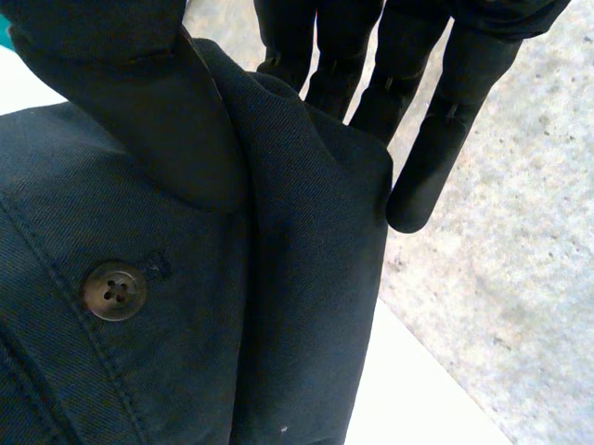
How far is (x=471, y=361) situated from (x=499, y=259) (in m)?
0.186

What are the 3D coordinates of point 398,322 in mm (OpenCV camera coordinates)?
(187, 184, 652)

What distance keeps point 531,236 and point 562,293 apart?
0.095 metres

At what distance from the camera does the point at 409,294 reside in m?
0.670

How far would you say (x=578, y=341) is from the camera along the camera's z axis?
1.787 ft

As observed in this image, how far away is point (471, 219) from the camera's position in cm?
60.2

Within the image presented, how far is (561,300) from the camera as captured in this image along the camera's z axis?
0.550 metres

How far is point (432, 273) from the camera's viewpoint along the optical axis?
646 mm

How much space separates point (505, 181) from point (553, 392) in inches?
13.32

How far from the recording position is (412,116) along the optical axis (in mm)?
619

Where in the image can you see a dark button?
(113, 291)

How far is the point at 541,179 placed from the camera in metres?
0.543

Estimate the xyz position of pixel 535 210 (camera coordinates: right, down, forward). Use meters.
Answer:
(0.368, -0.013, 0.553)

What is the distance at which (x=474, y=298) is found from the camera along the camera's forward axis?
613mm

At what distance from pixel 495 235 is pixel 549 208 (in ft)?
0.280
